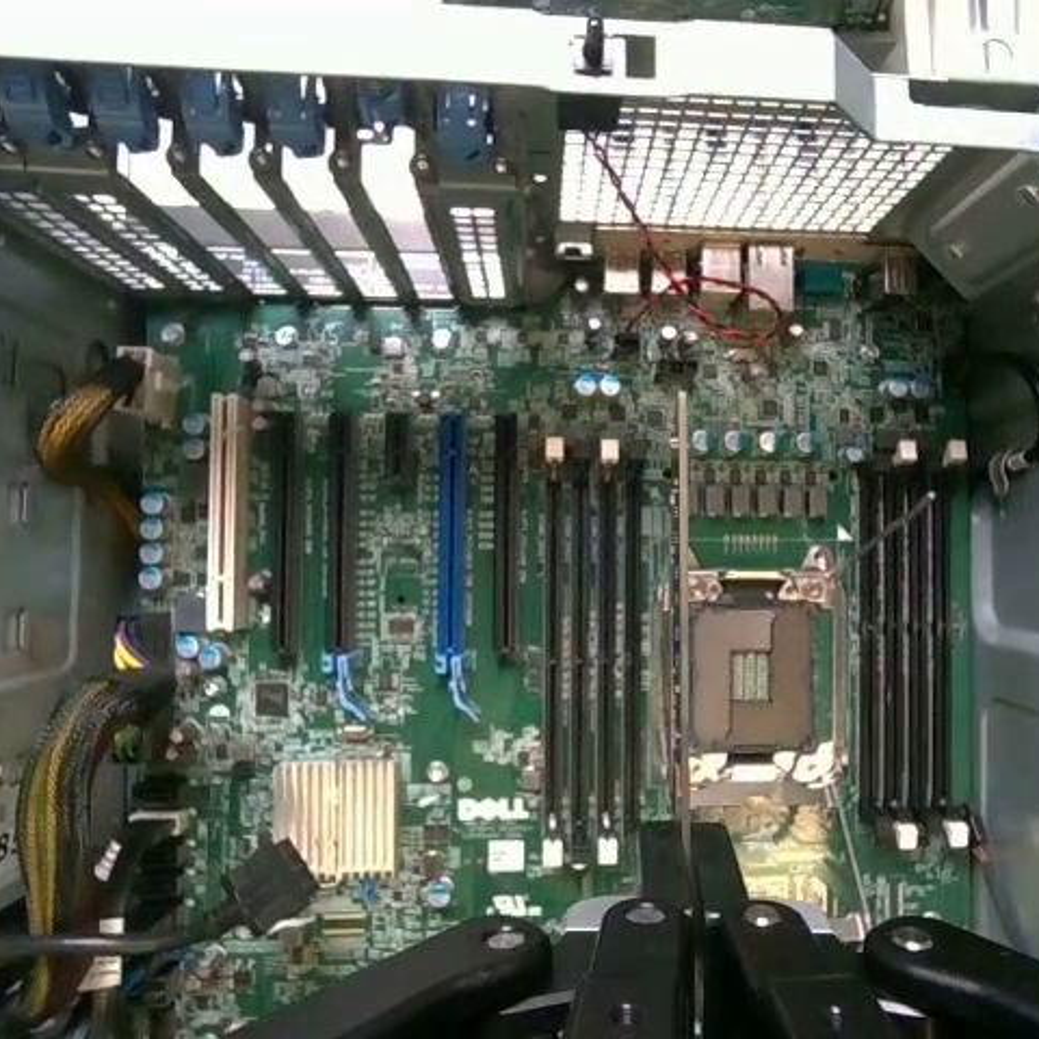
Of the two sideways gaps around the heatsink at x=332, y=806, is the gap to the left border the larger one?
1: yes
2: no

2

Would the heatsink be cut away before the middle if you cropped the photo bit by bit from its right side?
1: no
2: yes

1

